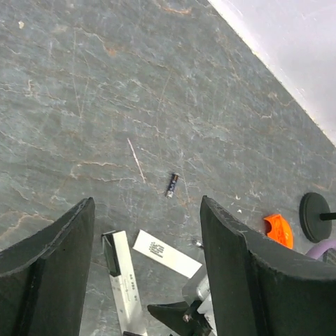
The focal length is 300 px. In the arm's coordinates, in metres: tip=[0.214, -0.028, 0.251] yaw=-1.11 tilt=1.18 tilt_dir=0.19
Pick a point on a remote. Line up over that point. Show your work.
Remote: pixel (128, 281)
Going straight down, the gripper lands at: (31, 225)
Error right in the image ≈ 0.115 m
Error up in the image ≈ -0.066 m
Image right, in the arm's axes = (cos(yaw), sin(yaw)) = (cos(-1.11), sin(-1.11)) = (0.445, -0.896)
Image up, in the arm's axes = (-sin(yaw), cos(yaw)) = (0.896, 0.445)
Move = error right * image right + error up * image up = 0.115 * (0.445, -0.896) + (-0.066) * (0.896, 0.445) = (-0.008, -0.132) m
Goal = tip + move = (0.214, -0.028) + (-0.008, -0.132) = (0.206, -0.160) m
Length of the move = sqrt((-0.008)^2 + (-0.132)^2) = 0.132 m
Lined up to begin with (within 0.02 m)? 0.132 >= 0.02, so no
